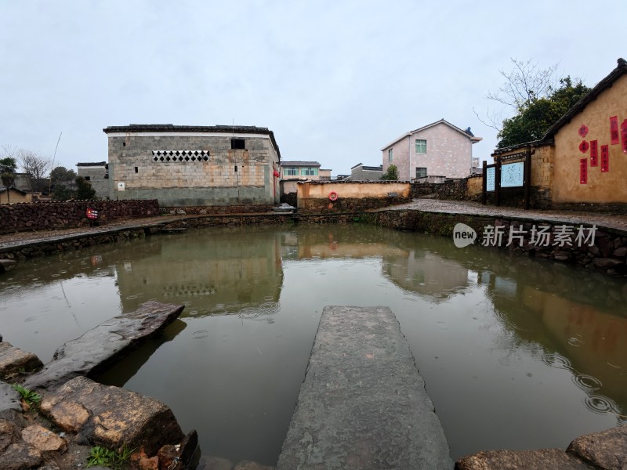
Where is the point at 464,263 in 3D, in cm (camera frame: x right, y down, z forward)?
(321, 61, 690)

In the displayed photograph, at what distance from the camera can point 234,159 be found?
756 inches

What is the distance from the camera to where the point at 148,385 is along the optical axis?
2.68 meters

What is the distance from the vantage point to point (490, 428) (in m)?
2.11

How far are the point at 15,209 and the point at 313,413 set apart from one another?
44.7 ft

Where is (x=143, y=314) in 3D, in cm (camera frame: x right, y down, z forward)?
(-200, 94, 381)

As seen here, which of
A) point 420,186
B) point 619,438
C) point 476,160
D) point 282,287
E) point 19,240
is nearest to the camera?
point 619,438

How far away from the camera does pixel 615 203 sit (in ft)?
29.7

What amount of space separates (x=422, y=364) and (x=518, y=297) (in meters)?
2.70

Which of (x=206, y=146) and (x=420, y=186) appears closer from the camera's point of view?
(x=206, y=146)

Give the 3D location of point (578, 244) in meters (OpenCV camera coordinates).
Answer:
(5.25, 0.18, 6.41)

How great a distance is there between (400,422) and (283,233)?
1137cm

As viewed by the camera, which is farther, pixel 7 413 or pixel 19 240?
pixel 19 240

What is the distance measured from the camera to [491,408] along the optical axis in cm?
229

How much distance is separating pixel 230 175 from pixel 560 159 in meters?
15.7

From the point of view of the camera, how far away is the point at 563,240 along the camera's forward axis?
6738 mm

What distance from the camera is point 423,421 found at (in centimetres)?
193

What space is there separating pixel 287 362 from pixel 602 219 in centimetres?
893

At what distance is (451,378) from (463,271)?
157 inches

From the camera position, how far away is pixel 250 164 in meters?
19.4

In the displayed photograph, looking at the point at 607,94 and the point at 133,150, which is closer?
the point at 607,94

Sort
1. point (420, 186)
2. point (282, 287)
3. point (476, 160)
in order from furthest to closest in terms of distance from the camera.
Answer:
point (476, 160), point (420, 186), point (282, 287)

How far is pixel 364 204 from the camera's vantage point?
62.4 ft
